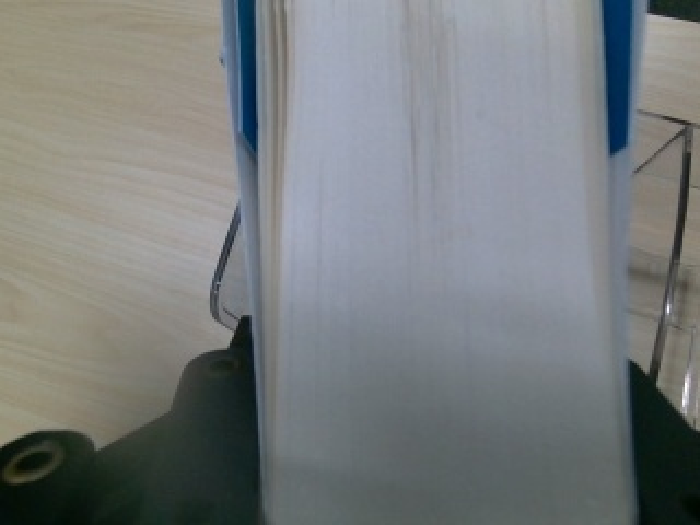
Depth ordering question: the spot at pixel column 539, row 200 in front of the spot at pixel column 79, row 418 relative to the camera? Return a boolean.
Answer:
True
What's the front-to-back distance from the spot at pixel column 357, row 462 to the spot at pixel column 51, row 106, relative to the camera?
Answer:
About 302 millimetres.
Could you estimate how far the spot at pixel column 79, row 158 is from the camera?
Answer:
About 349 millimetres.
